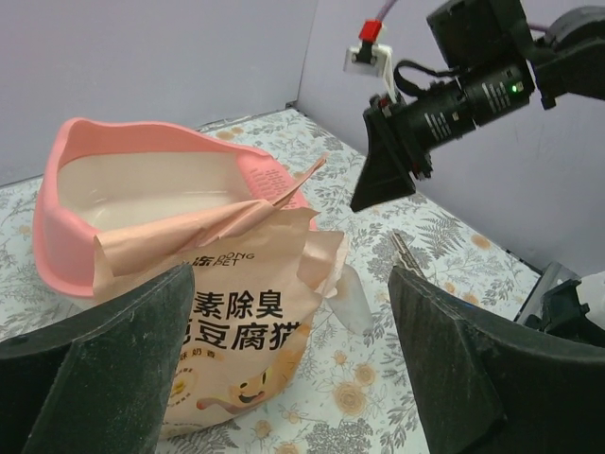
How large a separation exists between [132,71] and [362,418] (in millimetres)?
669

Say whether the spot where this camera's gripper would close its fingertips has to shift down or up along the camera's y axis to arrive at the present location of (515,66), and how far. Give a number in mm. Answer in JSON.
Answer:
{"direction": "up", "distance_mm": 160}

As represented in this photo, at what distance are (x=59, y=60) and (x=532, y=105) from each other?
80.9cm

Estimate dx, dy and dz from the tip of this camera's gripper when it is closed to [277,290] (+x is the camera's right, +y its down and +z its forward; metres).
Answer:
(-0.013, 0.033, 0.163)

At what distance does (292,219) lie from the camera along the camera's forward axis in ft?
0.974

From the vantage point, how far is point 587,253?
0.710 metres

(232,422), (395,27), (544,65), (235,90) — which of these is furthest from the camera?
(235,90)

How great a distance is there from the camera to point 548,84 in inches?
12.13

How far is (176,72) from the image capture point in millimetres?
723

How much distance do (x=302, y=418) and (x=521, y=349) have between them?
0.421m

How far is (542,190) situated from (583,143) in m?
0.108

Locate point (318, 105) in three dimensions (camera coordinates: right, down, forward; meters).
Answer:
(0.063, -0.340, 1.007)

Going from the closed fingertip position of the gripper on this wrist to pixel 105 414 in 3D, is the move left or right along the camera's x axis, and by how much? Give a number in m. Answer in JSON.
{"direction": "left", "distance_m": 0.042}

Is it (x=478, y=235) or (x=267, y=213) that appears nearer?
(x=267, y=213)

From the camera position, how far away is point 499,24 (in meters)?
0.306

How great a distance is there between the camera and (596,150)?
63.7 centimetres

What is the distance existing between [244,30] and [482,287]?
27.46 inches

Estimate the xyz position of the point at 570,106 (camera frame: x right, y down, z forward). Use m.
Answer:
(0.478, -0.215, 0.636)

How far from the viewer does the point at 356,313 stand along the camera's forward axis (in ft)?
1.843

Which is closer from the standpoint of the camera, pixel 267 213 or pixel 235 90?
pixel 267 213

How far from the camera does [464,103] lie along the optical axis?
34.6 cm

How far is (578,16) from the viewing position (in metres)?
0.311

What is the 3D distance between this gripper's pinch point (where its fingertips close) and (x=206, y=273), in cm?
14.4

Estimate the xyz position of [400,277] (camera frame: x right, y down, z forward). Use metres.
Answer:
(0.040, 0.018, 0.139)

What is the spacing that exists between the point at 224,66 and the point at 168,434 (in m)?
0.707

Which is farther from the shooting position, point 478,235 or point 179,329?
point 478,235

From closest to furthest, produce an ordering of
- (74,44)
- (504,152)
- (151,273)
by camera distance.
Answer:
(151,273) < (74,44) < (504,152)
